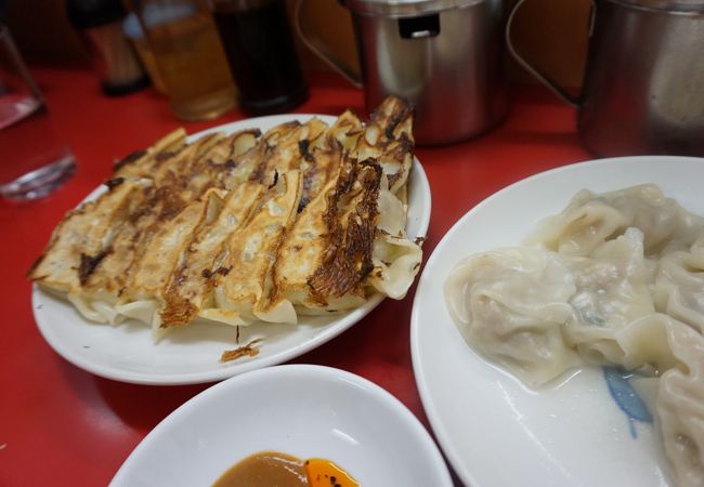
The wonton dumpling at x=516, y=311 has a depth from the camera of 328 millimeters.
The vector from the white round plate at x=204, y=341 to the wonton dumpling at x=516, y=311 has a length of 157 millimeters.
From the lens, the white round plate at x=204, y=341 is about 348 millimeters away.
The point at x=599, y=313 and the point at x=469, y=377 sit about 74 millimeters from each other.
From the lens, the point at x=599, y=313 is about 328 millimeters away.
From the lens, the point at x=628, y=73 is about 378 millimeters away.
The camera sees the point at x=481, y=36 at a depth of 428 millimeters.
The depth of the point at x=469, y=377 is 308 millimeters.
